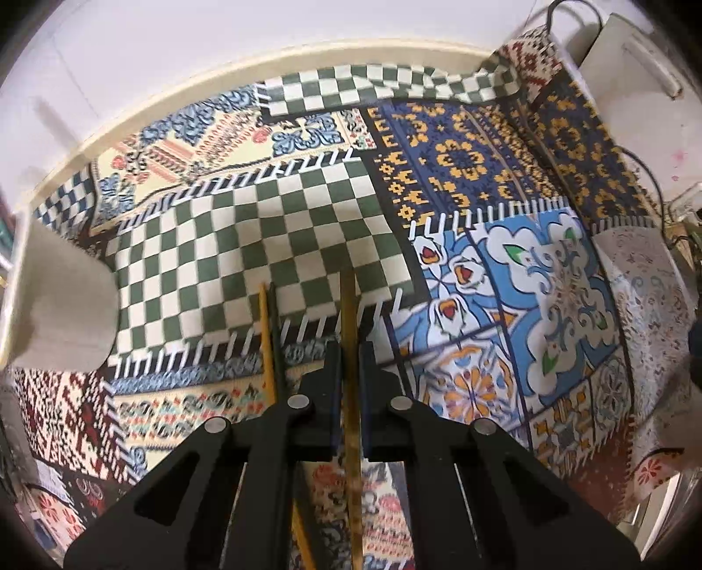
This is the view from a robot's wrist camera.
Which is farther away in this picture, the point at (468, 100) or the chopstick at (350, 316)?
the point at (468, 100)

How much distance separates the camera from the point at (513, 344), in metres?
around 0.136 m

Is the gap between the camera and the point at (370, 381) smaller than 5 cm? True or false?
false

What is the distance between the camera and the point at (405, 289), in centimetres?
around 14.2 cm

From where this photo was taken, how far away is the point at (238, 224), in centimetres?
around 15.0 cm

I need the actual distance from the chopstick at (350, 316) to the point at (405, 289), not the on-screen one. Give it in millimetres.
around 37 mm

